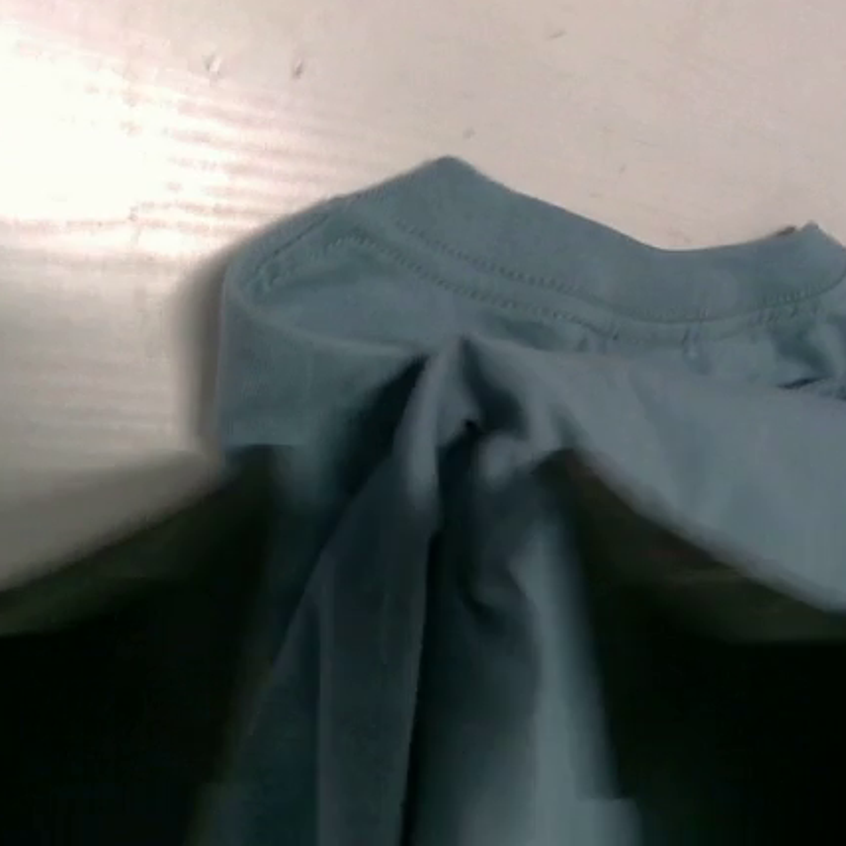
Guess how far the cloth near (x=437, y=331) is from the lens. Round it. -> 17 centimetres
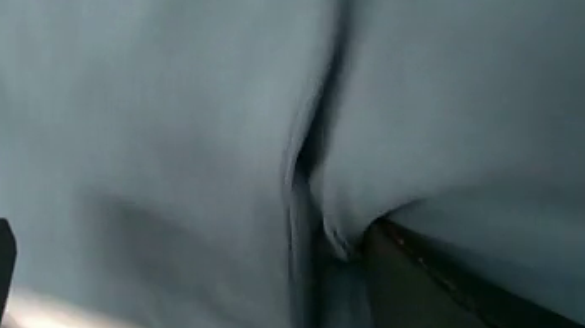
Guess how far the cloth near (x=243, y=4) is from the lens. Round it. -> 14 centimetres
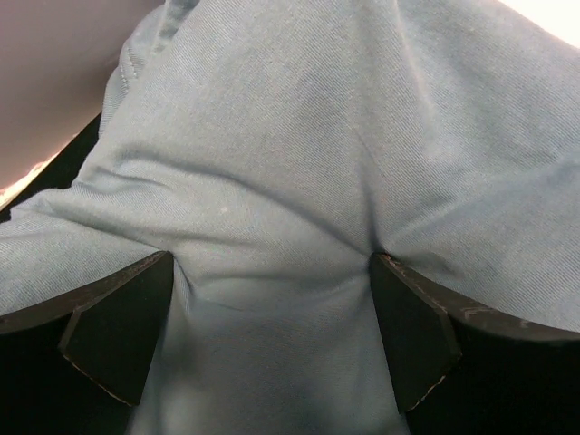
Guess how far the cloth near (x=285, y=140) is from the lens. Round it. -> 13 centimetres
